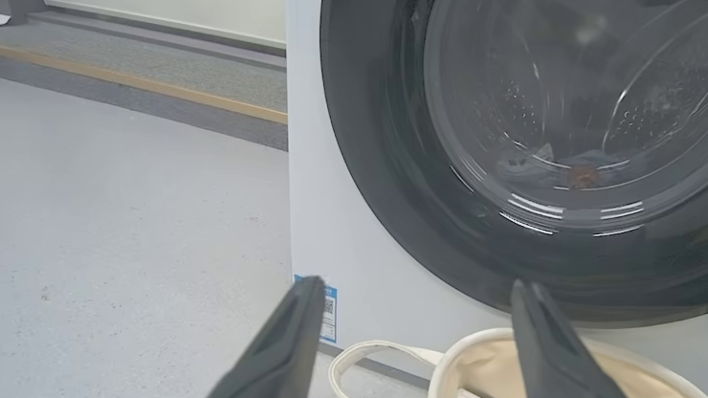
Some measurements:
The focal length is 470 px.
- the spot at pixel (462, 6) z-depth: 16.9 in
- farther one between the spot at pixel (33, 121) and the spot at pixel (336, 166): the spot at pixel (33, 121)
- the spot at pixel (146, 230) depth (from camera): 41.6 in
- the spot at pixel (152, 284) camera distance: 35.3 in
- lens-to-spot at pixel (101, 188) distance: 47.6 in
- the spot at pixel (121, 12) depth: 82.4 in
